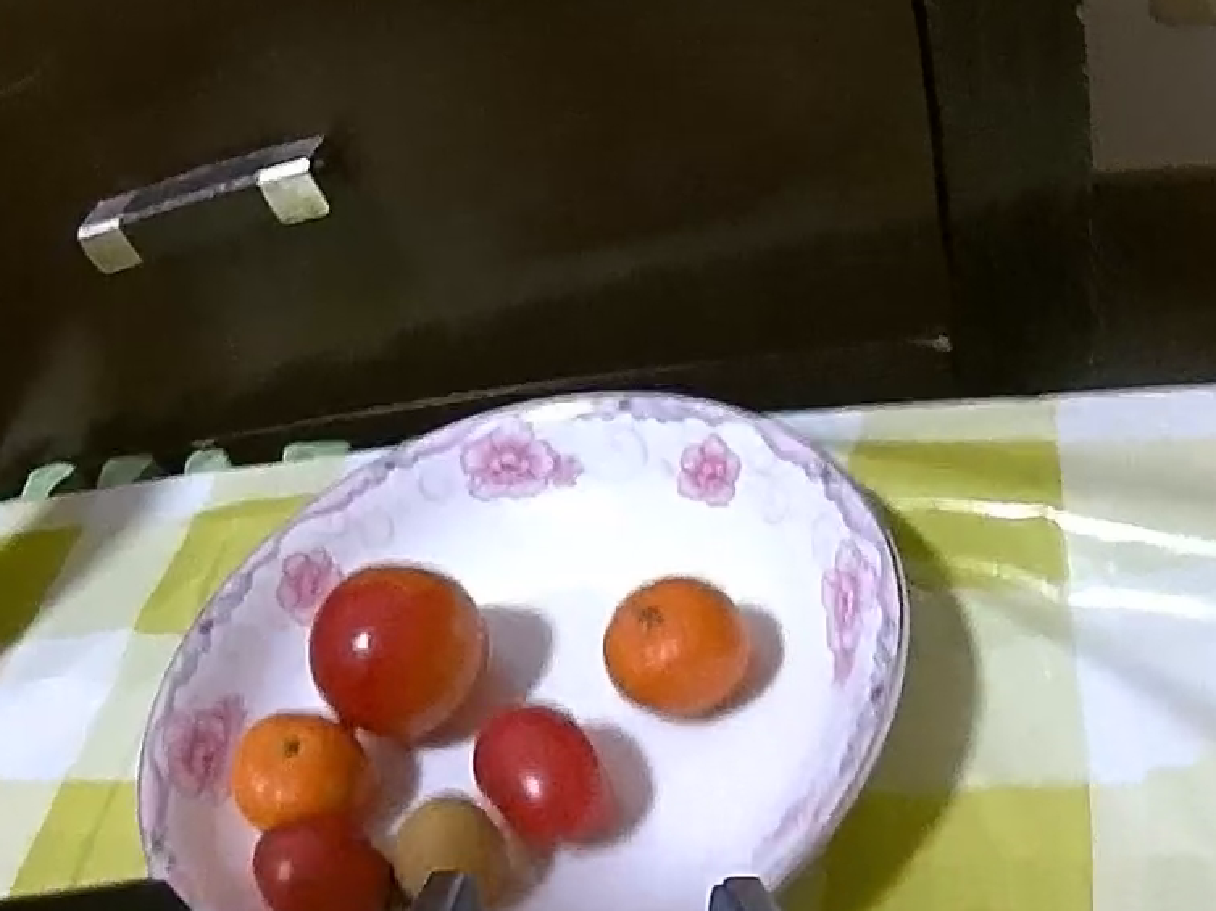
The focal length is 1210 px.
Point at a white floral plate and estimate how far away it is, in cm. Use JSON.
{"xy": [555, 507], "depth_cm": 33.1}
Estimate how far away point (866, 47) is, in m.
0.309
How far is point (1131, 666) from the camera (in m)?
0.252
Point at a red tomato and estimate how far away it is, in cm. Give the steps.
Pixel: (394, 637)
Opposite edges: (313, 622), (478, 677)
Size in pixels = sqrt((478 - 313)^2 + (677 - 622)^2) = 174 px
Physical size: about 4.2 cm
Depth = focal length * physical size / size in pixels = 1210 * 4.2 / 174 = 29.2 cm
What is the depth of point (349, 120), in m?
0.345
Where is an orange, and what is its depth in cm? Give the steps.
Pixel: (679, 652)
Opposite edges: (603, 647), (750, 647)
Size in pixels = 750 - 603 = 147 px
Physical size: about 3.3 cm
Depth = focal length * physical size / size in pixels = 1210 * 3.3 / 147 = 27.2 cm
